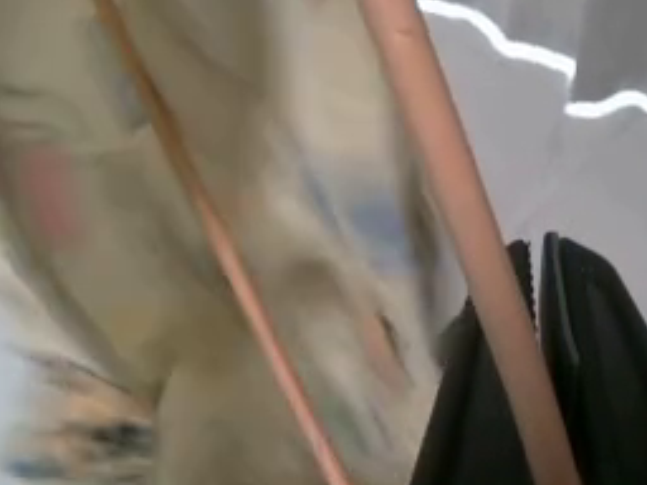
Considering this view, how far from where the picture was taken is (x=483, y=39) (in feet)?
5.701

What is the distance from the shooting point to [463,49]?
5.659 ft

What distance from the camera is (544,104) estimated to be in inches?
63.27

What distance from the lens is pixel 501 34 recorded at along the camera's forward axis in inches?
67.61

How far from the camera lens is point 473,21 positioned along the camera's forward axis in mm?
1766
